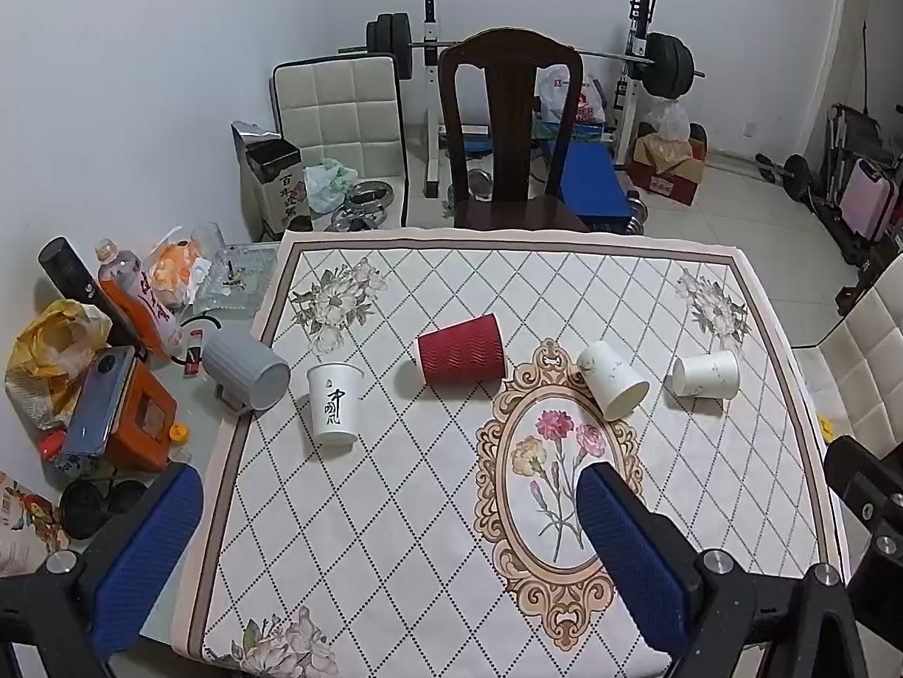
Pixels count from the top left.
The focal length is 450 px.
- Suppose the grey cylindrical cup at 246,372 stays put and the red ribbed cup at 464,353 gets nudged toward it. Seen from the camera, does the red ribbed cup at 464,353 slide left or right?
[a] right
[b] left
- [b]
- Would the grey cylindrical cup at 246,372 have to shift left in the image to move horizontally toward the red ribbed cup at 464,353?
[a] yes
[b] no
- [b]
